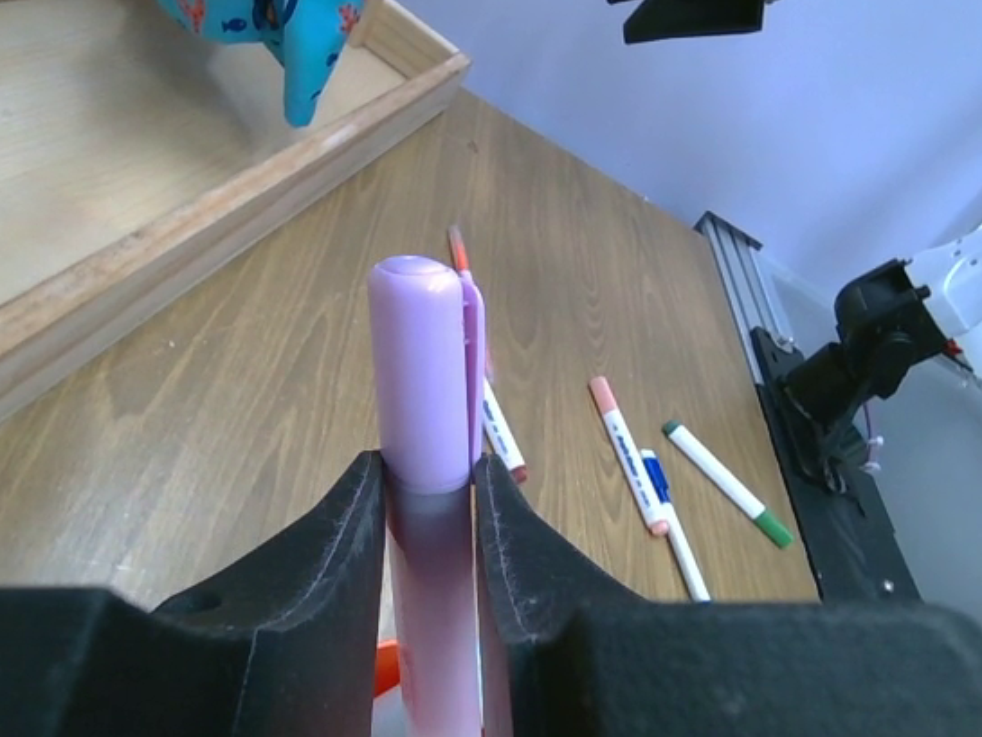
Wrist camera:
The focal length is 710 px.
fingers to the highlighter at (427,406) how far
2.7 centimeters.
